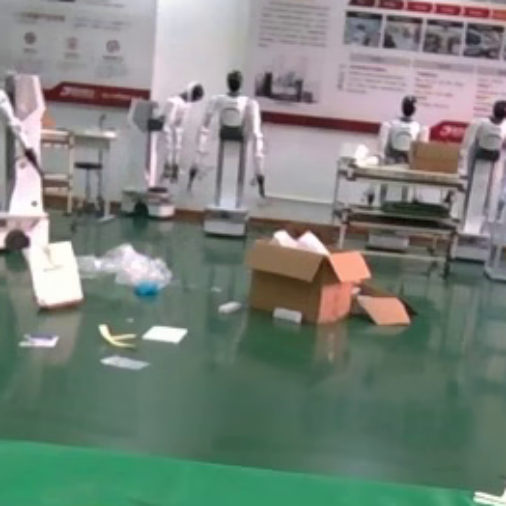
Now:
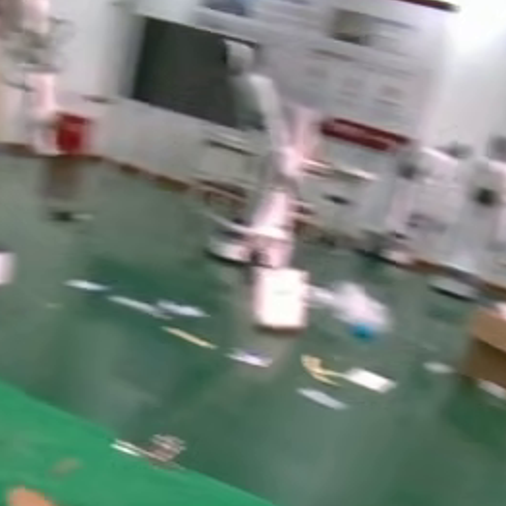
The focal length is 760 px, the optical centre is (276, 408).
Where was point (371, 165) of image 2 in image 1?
[114, 124]
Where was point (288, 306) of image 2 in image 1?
[65, 281]
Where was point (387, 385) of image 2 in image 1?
[184, 335]
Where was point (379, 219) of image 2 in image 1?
[135, 177]
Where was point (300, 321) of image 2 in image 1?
[81, 293]
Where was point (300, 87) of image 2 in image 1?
[16, 56]
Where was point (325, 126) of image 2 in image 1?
[55, 92]
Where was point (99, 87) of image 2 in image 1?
out of view
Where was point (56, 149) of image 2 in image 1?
out of view
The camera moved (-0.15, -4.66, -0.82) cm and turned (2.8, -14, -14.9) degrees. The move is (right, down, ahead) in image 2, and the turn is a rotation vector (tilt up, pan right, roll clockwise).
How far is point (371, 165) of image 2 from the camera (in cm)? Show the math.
Match in image 1: (114, 124)
Lens distortion: small
Without the rotation = (114, 124) rotated by (-2.8, 14, 14.9) degrees = (372, 161)
Parallax in y = 161 - 165 = -4 px, too small to triangulate
Depth ≈ 630.2 cm
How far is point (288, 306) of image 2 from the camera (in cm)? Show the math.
Match in image 1: (65, 281)
Lens distortion: small
Without the rotation = (65, 281) rotated by (-2.8, 14, 14.9) degrees = (288, 298)
Parallax in y = 298 - 306 = -8 px, too small to triangulate
Depth ≈ 426.7 cm
